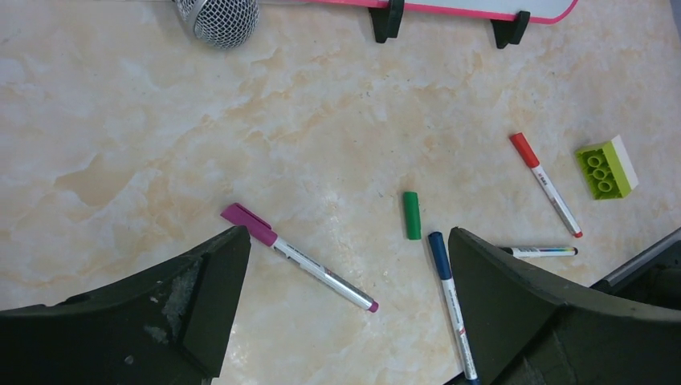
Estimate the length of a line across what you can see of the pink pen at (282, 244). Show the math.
Physical size ≈ 13.9 cm
Opposite edges: (227, 208), (378, 307)
Apparent size = √((378 - 227)² + (307 - 208)²) = 181 px
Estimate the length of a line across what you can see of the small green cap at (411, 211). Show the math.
Physical size ≈ 4.2 cm
Opposite edges: (409, 191), (414, 239)
Apparent size = √((414 - 409)² + (239 - 191)²) = 48 px
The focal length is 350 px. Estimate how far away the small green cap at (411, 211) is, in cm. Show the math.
Distance from the camera = focal length × physical size / apparent size = 350 × 4.2 / 48 = 30.6 cm
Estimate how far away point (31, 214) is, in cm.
20.3
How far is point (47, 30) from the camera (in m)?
0.215
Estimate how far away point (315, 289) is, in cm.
26.7
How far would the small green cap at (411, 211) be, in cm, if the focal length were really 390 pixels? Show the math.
Distance from the camera = focal length × physical size / apparent size = 390 × 4.2 / 48 = 34.1 cm
